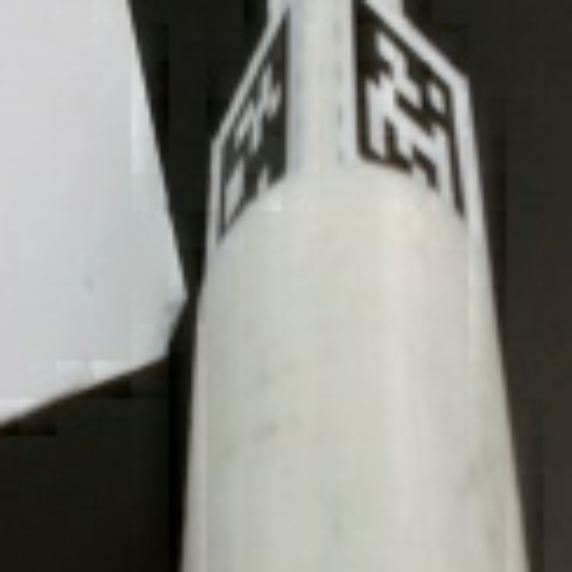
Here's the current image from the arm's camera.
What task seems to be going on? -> Possibly handling or assembling a white part
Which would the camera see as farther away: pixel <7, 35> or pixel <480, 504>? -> pixel <7, 35>
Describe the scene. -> A white, rounded, leg-like part with black-and-white square-patterned markers near its top fills much of the view. A plain white angular piece is at the left edge. The background is dark and the image is blurry.
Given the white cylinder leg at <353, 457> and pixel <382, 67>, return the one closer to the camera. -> white cylinder leg at <353, 457>
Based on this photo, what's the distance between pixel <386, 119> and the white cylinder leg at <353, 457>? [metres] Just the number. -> 0.034
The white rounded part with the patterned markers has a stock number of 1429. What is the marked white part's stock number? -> The marked white part's stock number is 1429.
